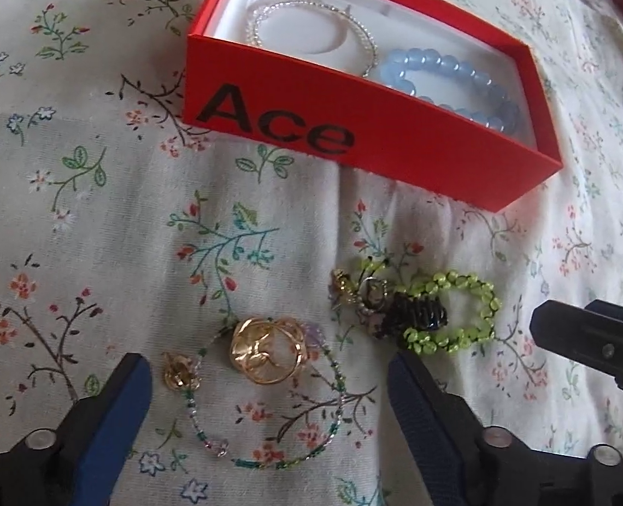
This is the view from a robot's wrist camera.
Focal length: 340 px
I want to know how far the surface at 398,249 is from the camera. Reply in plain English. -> Close to 19.3 cm.
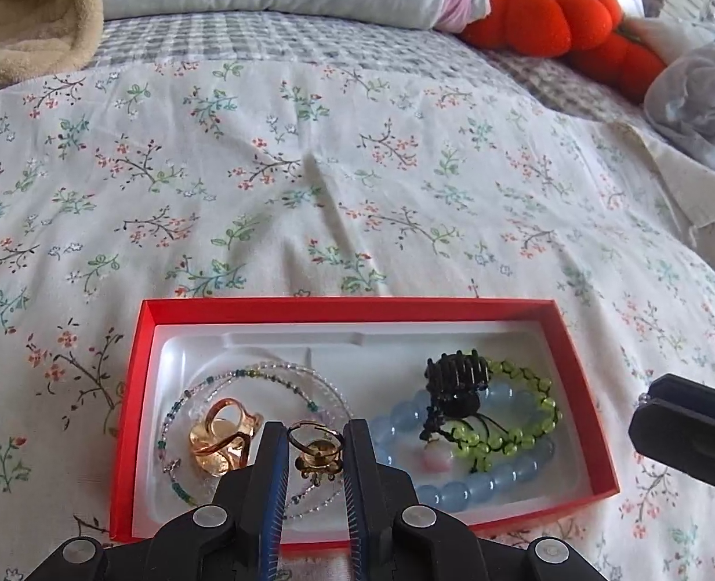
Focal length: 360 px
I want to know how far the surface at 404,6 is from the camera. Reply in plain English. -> Close to 55.5 cm.
